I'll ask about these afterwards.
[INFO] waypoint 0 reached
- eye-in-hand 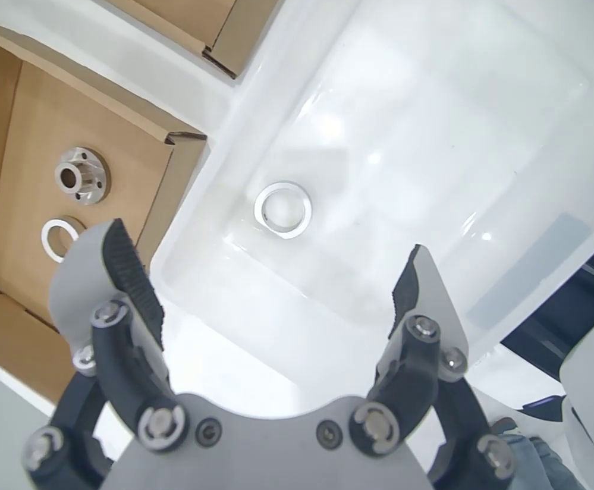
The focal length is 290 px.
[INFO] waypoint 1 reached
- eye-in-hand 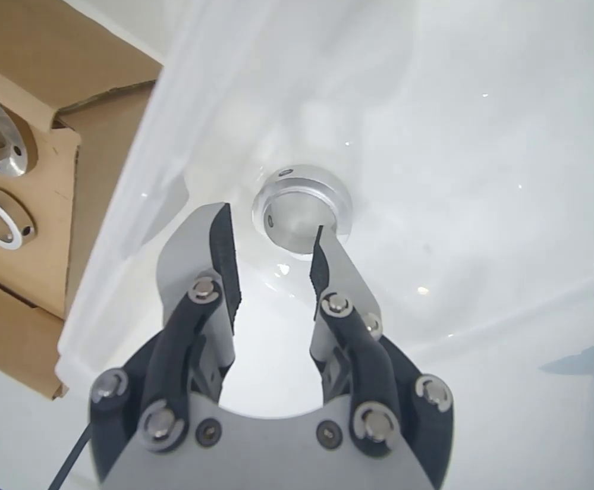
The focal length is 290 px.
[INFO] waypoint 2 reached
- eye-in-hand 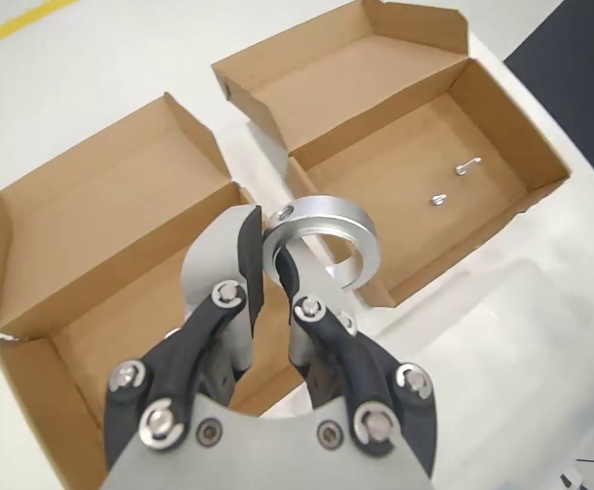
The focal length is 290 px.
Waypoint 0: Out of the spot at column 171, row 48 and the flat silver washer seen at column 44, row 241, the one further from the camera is the flat silver washer seen at column 44, row 241.
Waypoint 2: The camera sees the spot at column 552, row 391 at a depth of 392 millimeters.
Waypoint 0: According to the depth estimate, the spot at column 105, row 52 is 223 millimeters from the camera.
